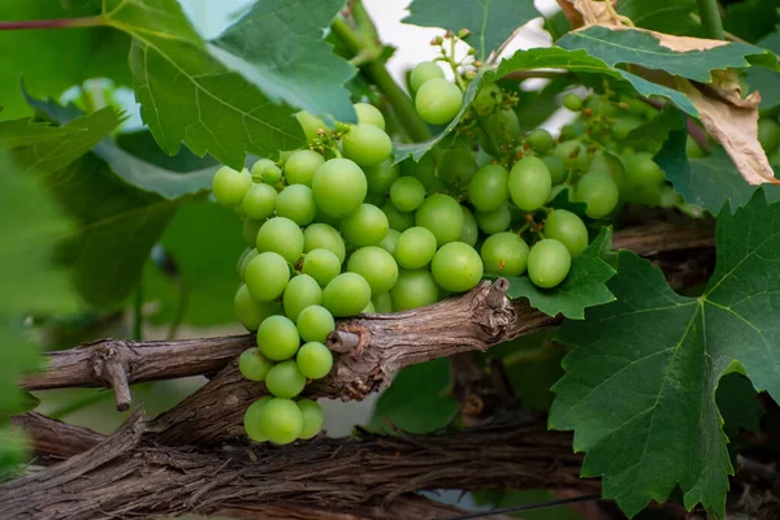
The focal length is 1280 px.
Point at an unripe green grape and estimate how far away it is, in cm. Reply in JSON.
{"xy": [339, 187], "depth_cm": 36.0}
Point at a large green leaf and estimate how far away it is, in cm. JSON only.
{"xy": [663, 55], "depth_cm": 38.7}
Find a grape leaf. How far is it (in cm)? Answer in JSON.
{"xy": [573, 284], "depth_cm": 39.0}
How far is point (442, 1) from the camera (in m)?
0.43
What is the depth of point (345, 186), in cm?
36.1
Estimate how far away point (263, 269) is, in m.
0.35
